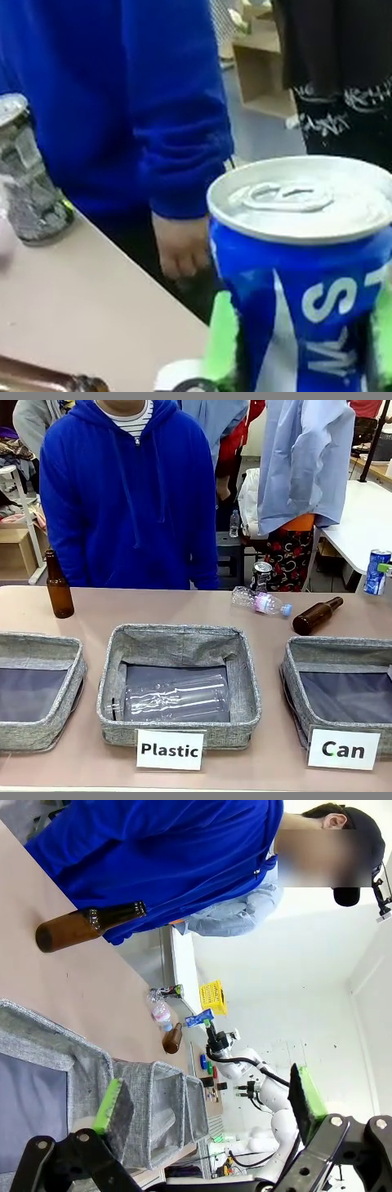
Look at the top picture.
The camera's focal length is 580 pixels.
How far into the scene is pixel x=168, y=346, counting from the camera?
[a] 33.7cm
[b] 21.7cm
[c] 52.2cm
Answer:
[a] 33.7cm
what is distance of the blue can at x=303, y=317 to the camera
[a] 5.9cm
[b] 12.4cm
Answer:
[b] 12.4cm
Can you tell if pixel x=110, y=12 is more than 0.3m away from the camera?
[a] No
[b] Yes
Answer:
[b] Yes
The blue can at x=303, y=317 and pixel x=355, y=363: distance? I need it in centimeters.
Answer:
1.8cm
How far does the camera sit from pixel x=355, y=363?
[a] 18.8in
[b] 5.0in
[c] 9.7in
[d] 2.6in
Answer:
[b] 5.0in
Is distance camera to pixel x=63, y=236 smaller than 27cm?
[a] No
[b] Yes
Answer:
[a] No
